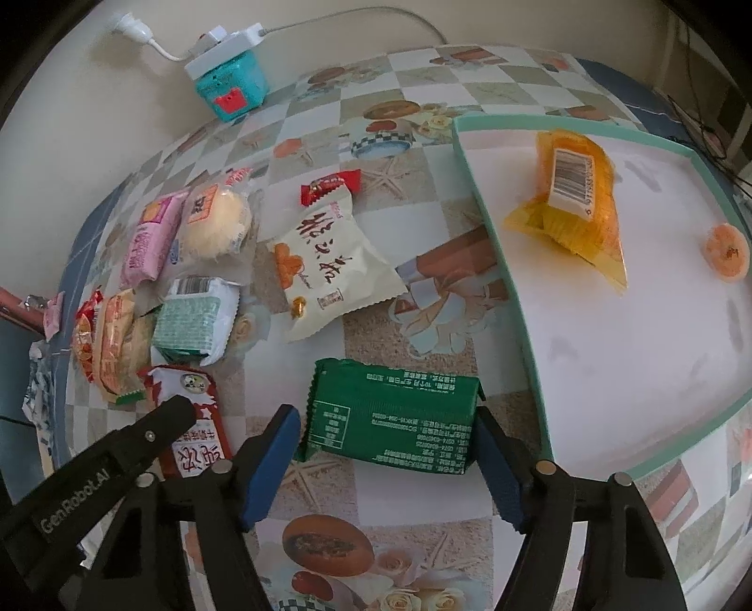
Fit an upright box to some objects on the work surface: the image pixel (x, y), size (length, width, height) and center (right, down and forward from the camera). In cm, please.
- cream snack package: [327, 269]; [8.4, 6.3, 2.0]; [-2.9, -2.8, 16.4] cm

